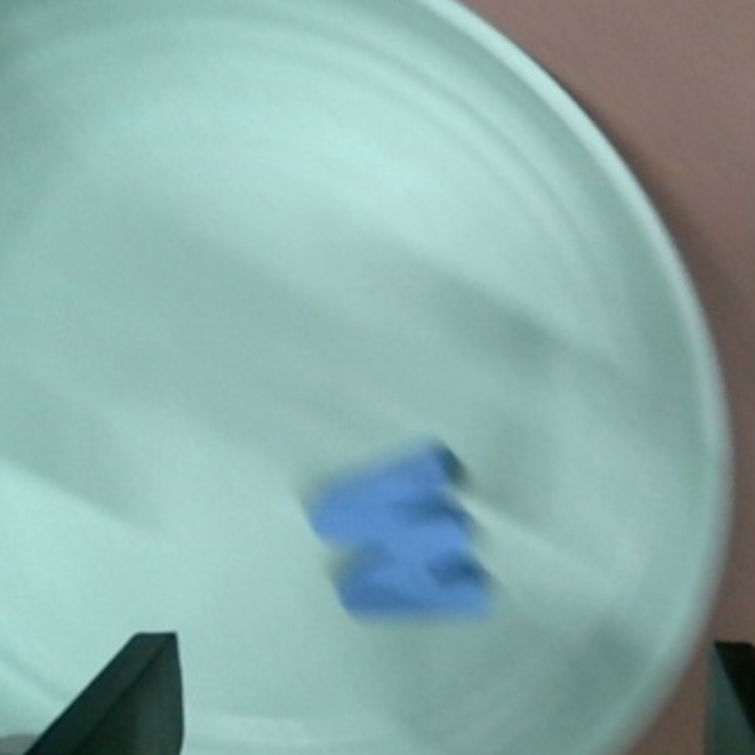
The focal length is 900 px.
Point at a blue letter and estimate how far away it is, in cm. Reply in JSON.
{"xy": [403, 535], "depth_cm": 18.8}
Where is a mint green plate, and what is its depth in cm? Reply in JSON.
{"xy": [35, 203], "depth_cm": 17.9}
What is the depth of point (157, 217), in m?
0.178
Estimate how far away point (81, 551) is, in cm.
20.4
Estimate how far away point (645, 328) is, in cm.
16.5
